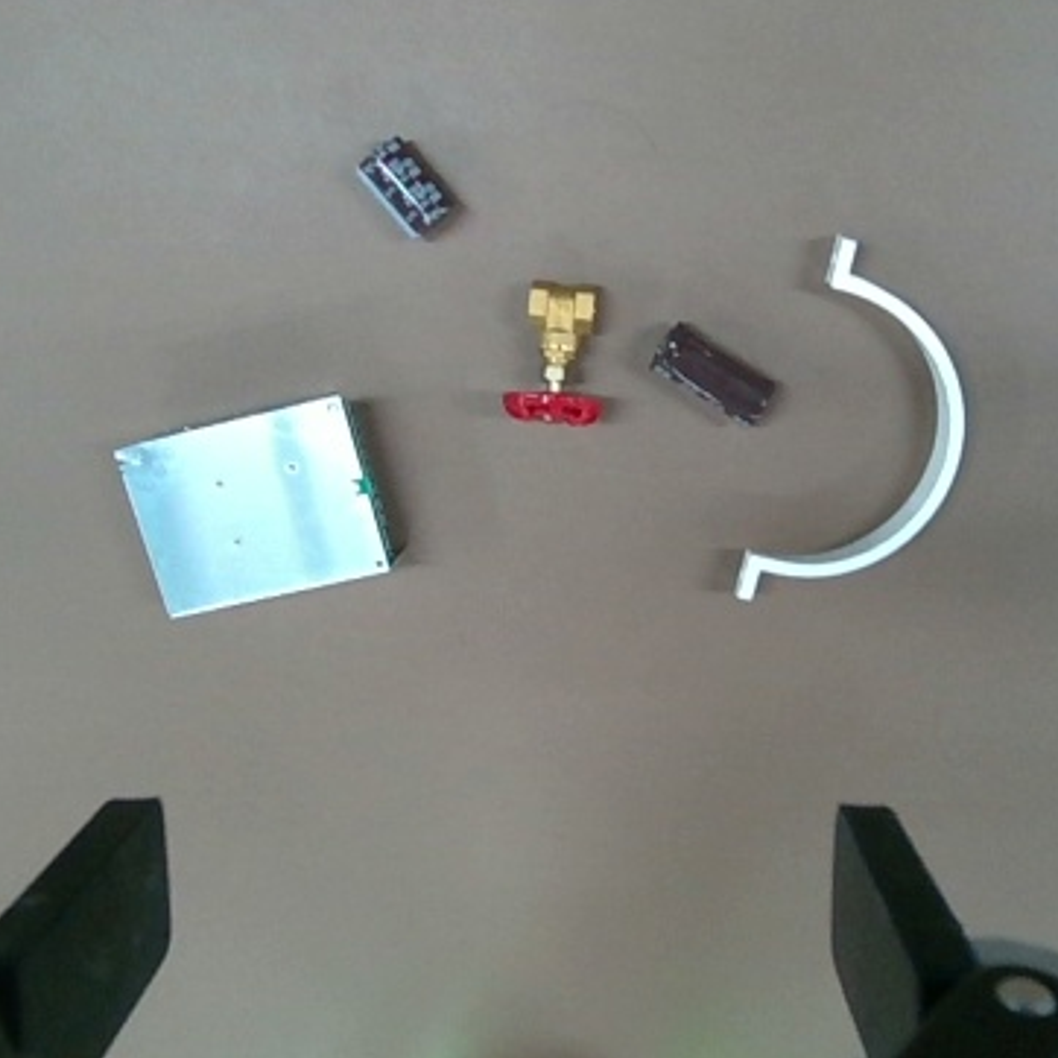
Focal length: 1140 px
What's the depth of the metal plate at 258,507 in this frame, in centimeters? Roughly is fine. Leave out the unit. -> 61
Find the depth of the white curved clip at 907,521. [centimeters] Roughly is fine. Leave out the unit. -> 60
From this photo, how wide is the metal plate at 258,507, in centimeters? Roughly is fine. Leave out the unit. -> 13
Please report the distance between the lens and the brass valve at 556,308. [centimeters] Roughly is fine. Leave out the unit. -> 59
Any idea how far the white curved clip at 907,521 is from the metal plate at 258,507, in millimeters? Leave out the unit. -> 345
